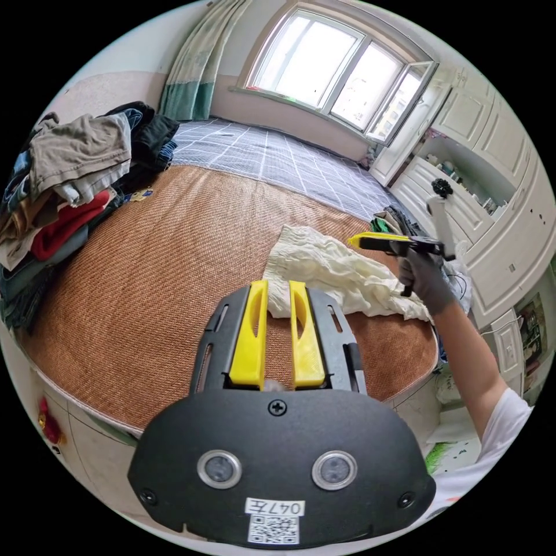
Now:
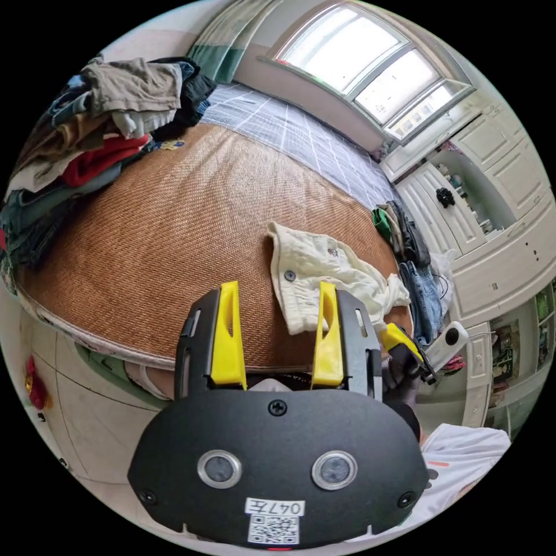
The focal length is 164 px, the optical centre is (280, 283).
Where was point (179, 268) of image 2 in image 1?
[141, 339]
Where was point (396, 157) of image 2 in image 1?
[384, 160]
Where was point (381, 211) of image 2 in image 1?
[379, 220]
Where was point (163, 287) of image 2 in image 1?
[128, 360]
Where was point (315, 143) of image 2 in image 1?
[299, 163]
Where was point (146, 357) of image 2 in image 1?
[123, 427]
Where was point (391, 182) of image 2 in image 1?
[384, 186]
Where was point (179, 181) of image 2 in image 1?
[143, 236]
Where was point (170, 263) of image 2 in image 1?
[132, 334]
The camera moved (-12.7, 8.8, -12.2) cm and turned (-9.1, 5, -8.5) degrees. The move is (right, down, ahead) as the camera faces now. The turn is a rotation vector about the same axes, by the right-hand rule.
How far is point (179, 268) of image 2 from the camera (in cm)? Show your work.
In image 1: (141, 339)
Lens distortion: too large to triangulate
Depth ≈ 45.2 cm
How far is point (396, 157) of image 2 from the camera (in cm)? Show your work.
In image 1: (384, 160)
Lens distortion: too large to triangulate
Depth ≈ 264.4 cm
